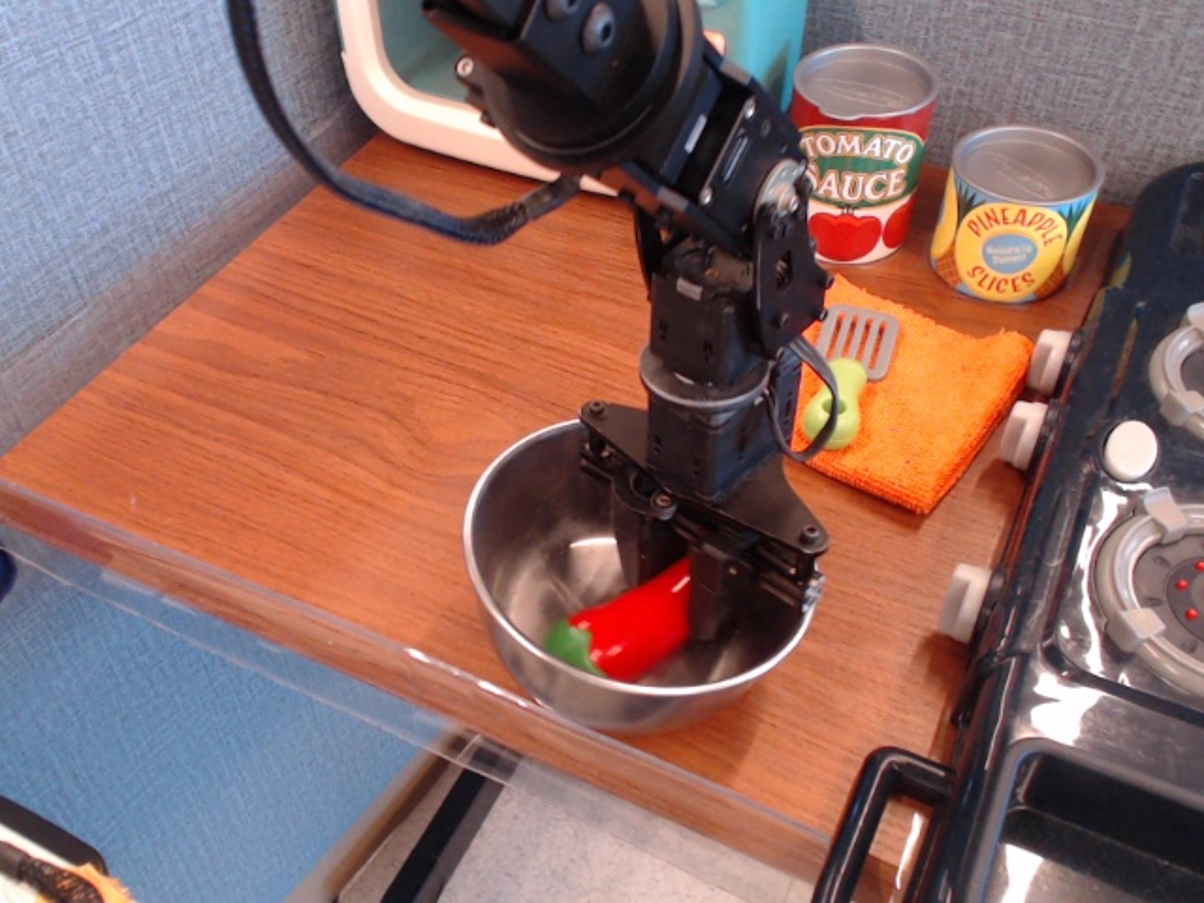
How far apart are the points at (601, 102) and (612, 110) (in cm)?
0.3
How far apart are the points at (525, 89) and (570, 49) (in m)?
0.026
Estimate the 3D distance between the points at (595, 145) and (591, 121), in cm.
0.7
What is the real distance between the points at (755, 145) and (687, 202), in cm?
2.7
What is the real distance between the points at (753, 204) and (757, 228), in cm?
0.9
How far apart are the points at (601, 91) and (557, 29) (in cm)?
2.1
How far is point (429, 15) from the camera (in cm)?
21.0
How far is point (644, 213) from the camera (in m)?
0.303
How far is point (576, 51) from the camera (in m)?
0.210
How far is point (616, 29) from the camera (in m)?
0.217
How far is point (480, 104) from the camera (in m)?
0.260
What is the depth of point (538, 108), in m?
0.232
